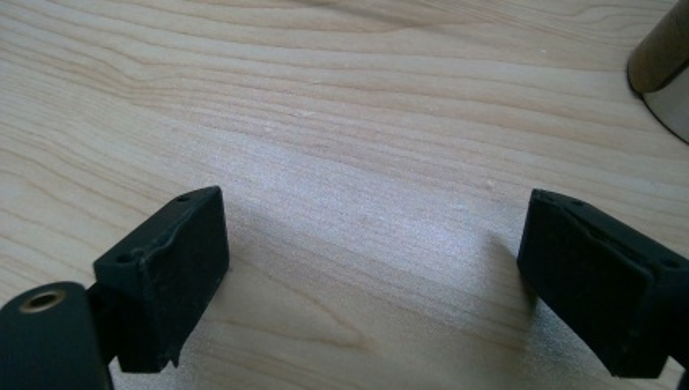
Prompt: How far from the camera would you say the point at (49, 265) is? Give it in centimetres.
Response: ~10.1 cm

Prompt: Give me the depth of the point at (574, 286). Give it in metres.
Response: ~0.072 m

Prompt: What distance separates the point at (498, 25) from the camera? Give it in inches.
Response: ~5.7 in

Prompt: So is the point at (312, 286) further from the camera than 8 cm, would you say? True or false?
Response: True

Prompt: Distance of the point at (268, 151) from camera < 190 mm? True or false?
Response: True

